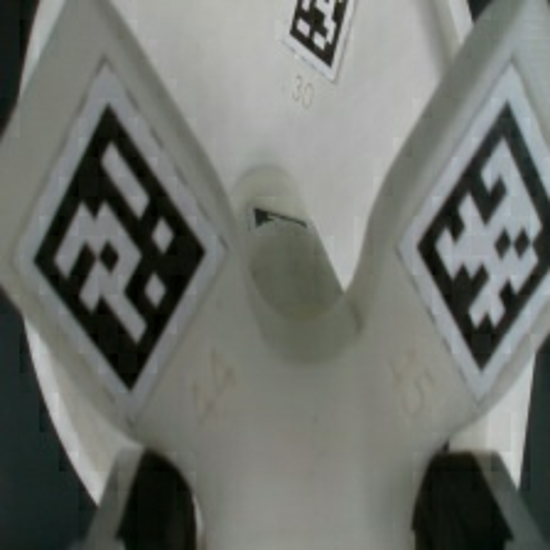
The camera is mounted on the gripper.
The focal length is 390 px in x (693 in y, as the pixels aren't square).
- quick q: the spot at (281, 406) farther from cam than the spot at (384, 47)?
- no
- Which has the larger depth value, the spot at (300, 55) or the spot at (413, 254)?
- the spot at (300, 55)
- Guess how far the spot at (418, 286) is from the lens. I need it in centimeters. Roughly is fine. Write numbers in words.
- six centimetres
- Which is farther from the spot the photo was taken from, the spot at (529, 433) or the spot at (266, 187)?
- the spot at (529, 433)
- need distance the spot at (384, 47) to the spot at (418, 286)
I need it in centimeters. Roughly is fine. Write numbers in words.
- twelve centimetres
